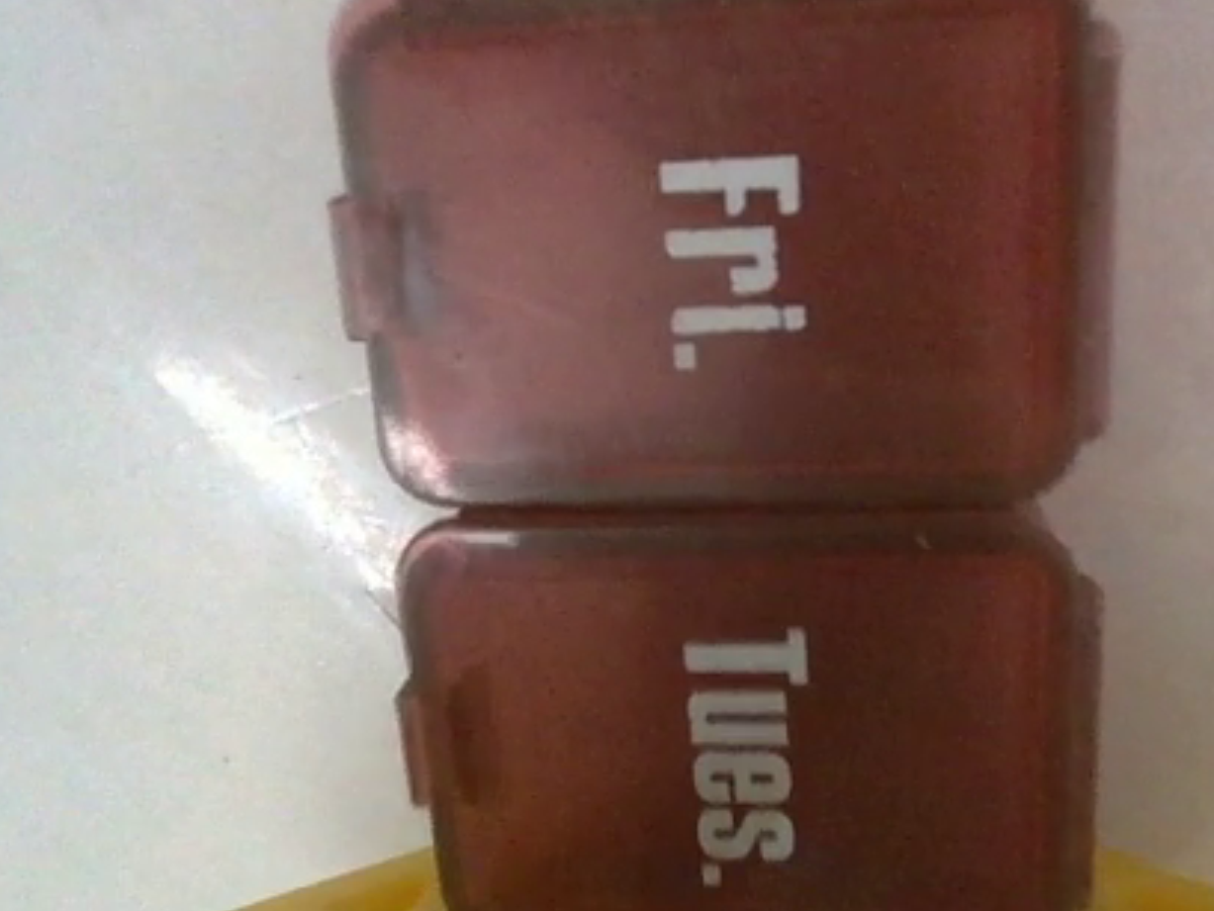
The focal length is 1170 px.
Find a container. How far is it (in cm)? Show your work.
Position in the image: (722, 247)
Edge pixels: (336, 246), (1108, 219)
Size in pixels = sqrt((1108 - 336)^2 + (246 - 219)^2) = 772 px
Actual size ≈ 4.2 cm
Distance = focal length * actual size / size in pixels = 1170 * 4.2 / 772 = 6.4 cm
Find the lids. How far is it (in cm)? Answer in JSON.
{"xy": [369, 262], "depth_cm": 6.4}
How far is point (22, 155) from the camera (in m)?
0.093
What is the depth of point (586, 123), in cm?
6.0
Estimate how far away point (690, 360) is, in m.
0.063
